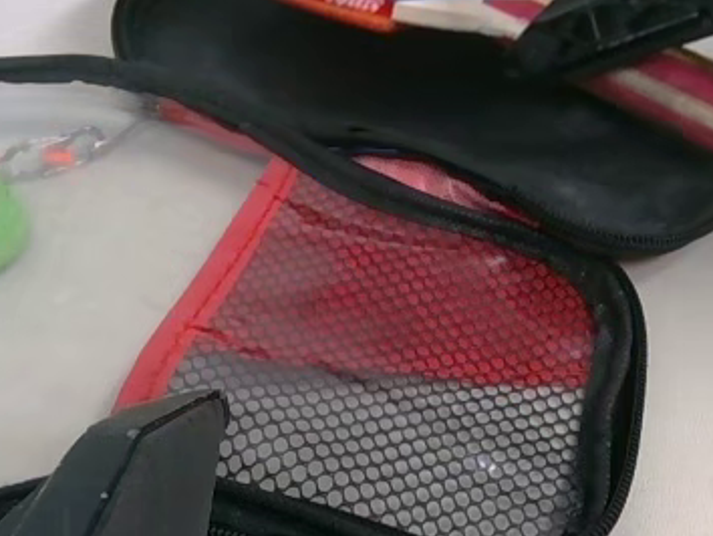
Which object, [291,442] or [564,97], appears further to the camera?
[564,97]

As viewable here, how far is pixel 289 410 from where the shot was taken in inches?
7.78

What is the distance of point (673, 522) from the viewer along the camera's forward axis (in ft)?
0.577

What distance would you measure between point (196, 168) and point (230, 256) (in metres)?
0.055

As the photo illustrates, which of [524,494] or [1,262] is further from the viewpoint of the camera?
[1,262]

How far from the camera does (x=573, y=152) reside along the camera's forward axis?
264 millimetres

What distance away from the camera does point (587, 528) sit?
167 mm

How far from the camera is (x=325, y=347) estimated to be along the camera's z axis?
21.5 centimetres

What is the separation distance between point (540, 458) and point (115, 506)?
138mm

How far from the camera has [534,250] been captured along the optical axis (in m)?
0.232

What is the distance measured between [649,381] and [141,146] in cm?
19.1

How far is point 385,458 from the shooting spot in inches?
7.36

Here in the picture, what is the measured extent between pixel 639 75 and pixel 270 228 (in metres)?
0.128

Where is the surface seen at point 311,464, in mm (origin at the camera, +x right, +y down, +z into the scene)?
(-11, 46, 185)

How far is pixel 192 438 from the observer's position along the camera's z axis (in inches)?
3.64

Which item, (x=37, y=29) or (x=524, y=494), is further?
(x=37, y=29)

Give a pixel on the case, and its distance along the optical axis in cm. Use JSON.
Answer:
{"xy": [446, 365], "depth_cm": 20.9}

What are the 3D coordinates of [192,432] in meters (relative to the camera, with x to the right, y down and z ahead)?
(-0.019, 0.019, 0.093)
